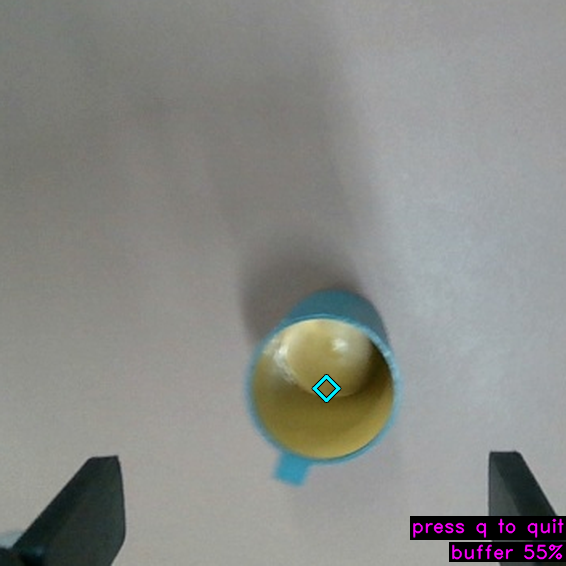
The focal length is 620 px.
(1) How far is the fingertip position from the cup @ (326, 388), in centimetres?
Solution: 25.2
